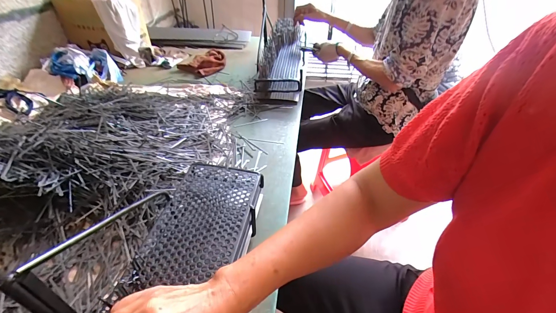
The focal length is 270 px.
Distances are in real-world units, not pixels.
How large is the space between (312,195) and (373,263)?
2.853 ft

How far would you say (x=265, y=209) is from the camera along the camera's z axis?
566 millimetres

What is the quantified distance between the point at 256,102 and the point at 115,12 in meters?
0.723

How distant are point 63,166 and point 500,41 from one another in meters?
1.206

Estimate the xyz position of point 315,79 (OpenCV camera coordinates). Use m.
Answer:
(0.369, -0.757, 2.604)

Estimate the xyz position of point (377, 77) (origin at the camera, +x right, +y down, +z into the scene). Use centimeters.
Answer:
(31.8, -25.2, 84.3)

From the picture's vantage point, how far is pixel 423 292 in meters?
0.405

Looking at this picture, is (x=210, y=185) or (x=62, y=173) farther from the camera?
(x=62, y=173)

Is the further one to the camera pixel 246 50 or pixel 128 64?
pixel 246 50

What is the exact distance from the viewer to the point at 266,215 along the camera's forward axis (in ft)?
1.829

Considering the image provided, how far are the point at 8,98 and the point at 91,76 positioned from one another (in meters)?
0.251

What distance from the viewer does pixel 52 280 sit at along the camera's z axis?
1.448 ft

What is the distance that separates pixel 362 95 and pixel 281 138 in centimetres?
38.9

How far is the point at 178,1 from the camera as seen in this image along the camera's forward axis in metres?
2.112

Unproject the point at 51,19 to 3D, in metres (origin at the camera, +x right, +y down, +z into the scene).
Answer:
(-0.959, -0.580, 1.120)

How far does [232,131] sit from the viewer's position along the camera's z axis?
78.8 cm

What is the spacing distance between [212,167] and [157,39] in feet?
3.995

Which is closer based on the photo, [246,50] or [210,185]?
[210,185]

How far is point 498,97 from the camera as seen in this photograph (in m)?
0.216

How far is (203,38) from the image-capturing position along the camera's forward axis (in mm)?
1427

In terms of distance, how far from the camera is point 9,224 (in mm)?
515

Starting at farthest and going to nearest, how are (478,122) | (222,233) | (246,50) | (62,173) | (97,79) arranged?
(246,50) > (97,79) > (62,173) > (222,233) > (478,122)

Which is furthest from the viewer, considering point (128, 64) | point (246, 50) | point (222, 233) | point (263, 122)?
point (246, 50)
